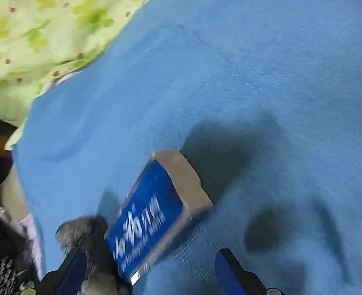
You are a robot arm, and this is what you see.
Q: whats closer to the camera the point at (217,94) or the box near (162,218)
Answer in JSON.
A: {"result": "box near (162,218)"}
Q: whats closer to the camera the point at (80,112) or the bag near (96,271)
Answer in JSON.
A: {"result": "bag near (96,271)"}
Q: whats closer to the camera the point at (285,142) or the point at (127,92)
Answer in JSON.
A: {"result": "point at (285,142)"}
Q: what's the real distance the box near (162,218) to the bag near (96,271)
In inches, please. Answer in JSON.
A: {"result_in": 4}
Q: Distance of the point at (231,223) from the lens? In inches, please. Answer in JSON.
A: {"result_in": 5}
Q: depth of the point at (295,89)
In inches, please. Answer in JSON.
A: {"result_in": 5}
